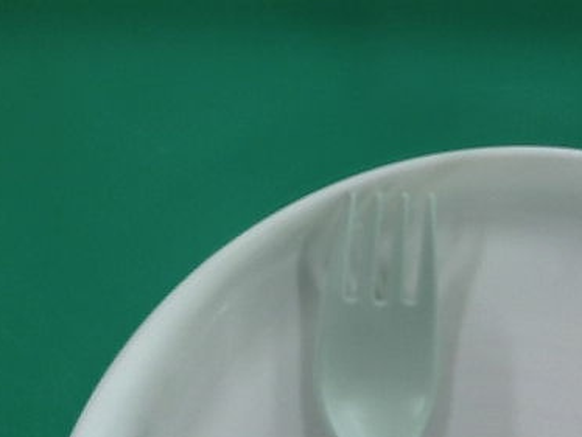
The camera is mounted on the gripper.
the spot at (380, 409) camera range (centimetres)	15.3
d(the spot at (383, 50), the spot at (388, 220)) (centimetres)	3.8
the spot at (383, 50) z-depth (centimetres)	15.4
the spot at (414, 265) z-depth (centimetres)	14.9
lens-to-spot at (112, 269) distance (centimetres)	16.0
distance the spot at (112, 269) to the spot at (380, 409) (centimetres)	6.4
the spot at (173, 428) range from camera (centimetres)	15.4
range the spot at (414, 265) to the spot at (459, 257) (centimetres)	1.0
